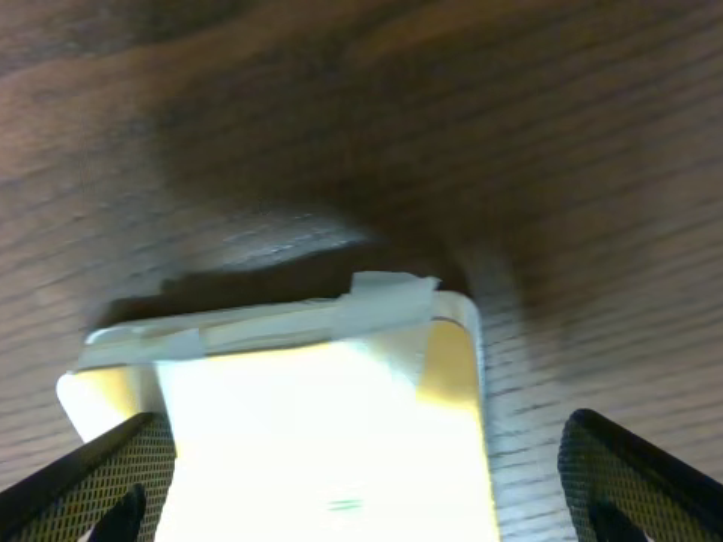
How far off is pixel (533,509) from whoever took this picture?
121 millimeters
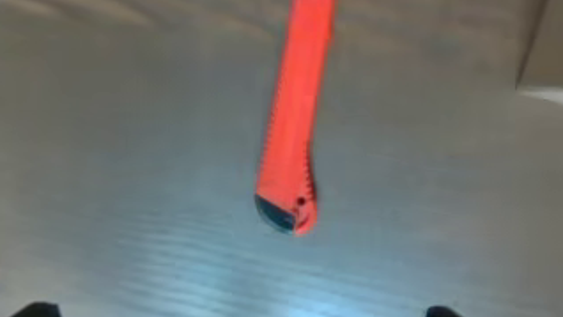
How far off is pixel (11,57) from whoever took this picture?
344 millimeters
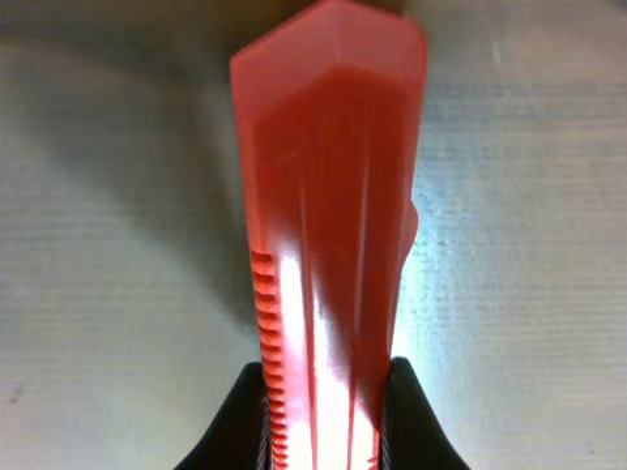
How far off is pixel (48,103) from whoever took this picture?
64 millimeters
